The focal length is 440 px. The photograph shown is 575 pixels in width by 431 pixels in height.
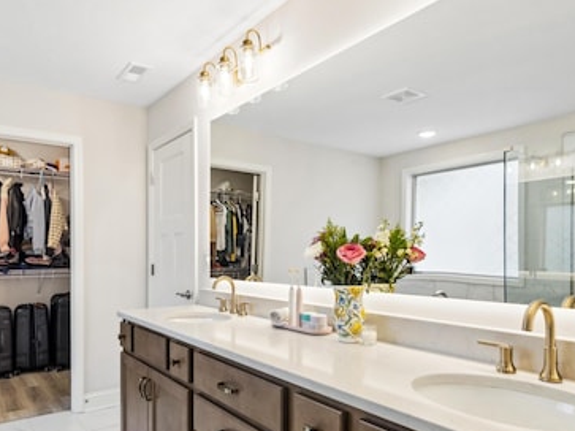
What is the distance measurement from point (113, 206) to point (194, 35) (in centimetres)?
152

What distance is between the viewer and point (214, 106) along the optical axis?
271cm

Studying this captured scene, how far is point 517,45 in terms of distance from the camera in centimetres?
145

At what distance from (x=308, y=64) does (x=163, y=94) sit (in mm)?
1615

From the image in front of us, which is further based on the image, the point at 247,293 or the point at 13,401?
the point at 13,401

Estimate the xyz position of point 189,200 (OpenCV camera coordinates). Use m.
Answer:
(-0.66, -0.09, 2.93)

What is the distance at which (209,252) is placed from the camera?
2.77m

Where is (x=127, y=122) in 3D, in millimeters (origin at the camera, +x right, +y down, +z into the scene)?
(-1285, -723, 3521)

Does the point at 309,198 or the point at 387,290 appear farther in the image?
the point at 309,198

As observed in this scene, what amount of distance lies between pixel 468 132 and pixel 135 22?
1.78 m

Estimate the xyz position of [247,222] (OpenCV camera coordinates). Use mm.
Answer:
(-230, 51, 2482)

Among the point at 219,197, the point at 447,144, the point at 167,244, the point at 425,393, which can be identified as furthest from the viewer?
the point at 167,244

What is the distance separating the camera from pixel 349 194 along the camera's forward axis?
1895 mm

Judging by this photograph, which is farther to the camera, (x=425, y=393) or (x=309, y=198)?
(x=309, y=198)

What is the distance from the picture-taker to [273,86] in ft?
7.47

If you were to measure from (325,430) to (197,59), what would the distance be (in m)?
2.38

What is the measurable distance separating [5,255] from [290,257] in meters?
3.03

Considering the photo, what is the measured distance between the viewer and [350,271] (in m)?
1.73

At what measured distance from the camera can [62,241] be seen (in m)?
4.12

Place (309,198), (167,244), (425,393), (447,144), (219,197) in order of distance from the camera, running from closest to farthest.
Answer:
(425,393) < (447,144) < (309,198) < (219,197) < (167,244)

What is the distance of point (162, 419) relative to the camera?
1817 mm

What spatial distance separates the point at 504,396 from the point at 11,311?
4.46 metres

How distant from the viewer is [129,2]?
2189 mm
